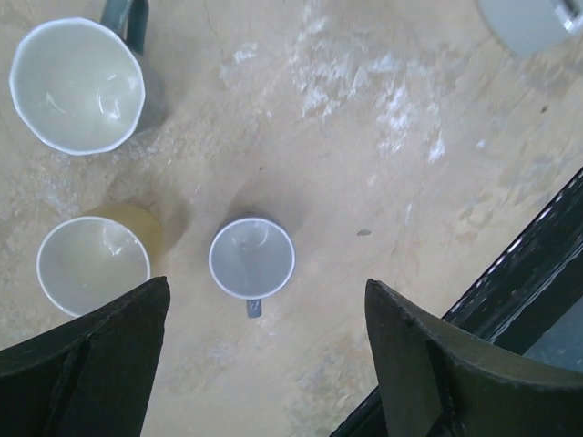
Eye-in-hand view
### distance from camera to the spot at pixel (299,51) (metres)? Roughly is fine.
0.36 m

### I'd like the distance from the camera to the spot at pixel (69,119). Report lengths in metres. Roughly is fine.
0.27 m

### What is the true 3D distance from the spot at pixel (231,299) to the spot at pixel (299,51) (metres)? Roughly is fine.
0.25 m

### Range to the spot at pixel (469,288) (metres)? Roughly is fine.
0.44 m

